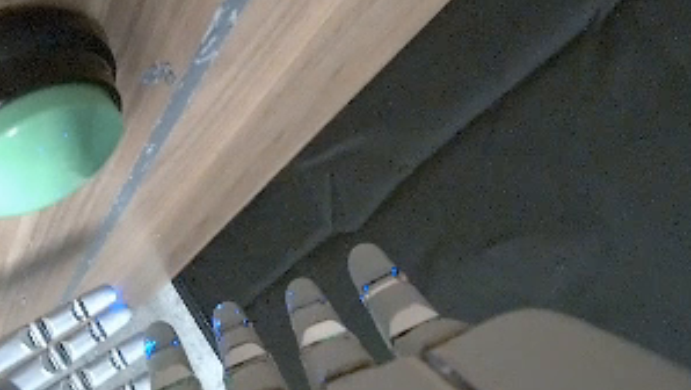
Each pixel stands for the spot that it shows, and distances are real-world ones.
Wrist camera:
Between point (147, 247) and point (613, 268), the distance is 405 millimeters.
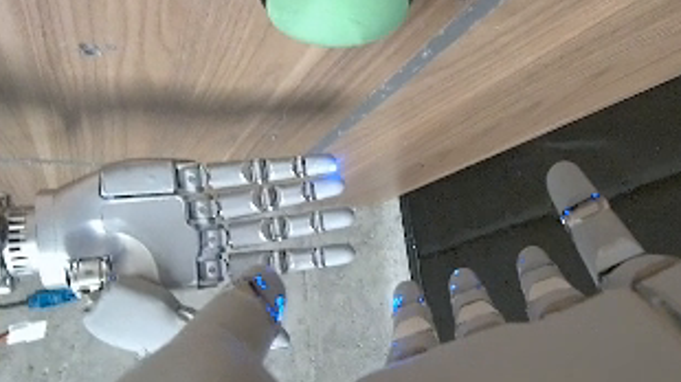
Between point (260, 209) and point (194, 117), the distance is 129 millimeters.
